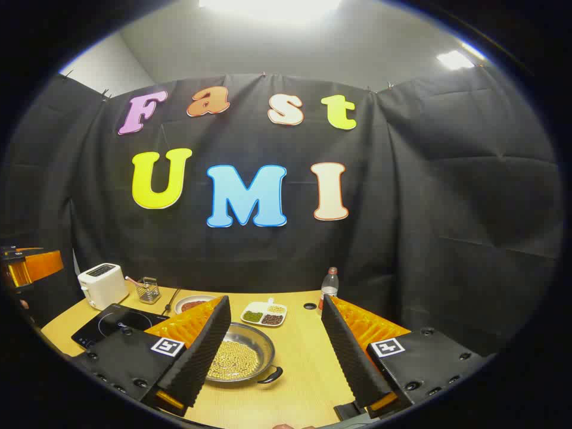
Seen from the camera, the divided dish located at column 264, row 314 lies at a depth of 60.9 cm.
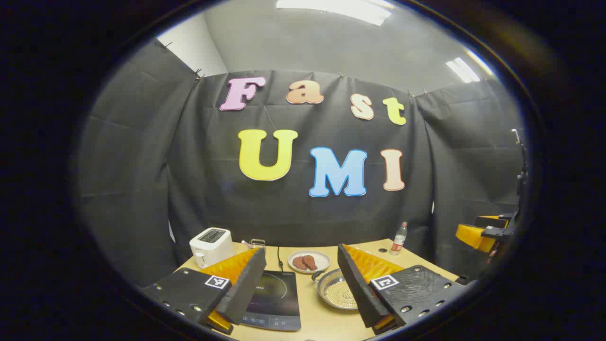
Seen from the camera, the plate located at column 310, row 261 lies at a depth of 62.1 cm.
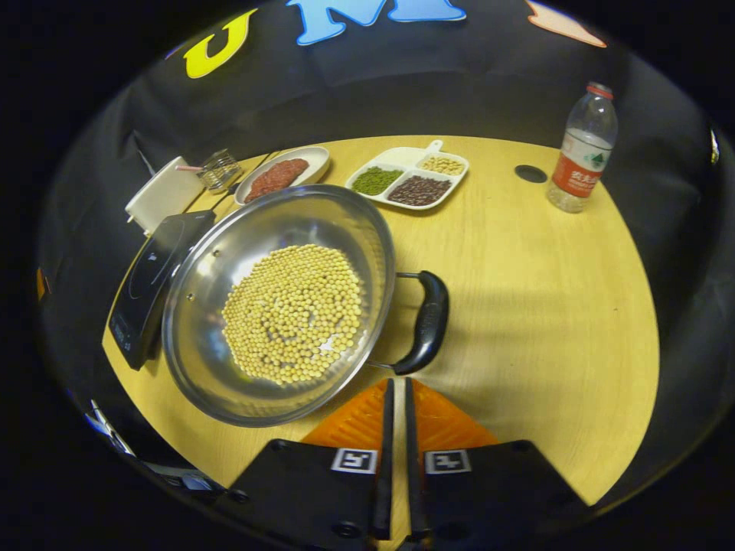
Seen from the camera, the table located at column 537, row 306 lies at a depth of 18.7 cm.
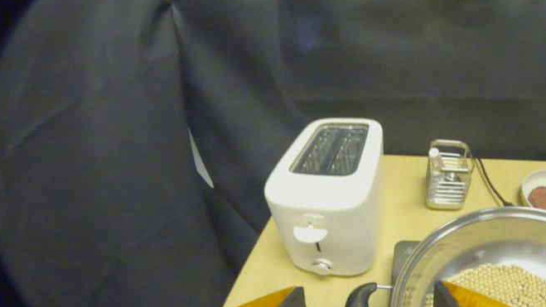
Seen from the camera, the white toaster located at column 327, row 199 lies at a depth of 25.9 cm.
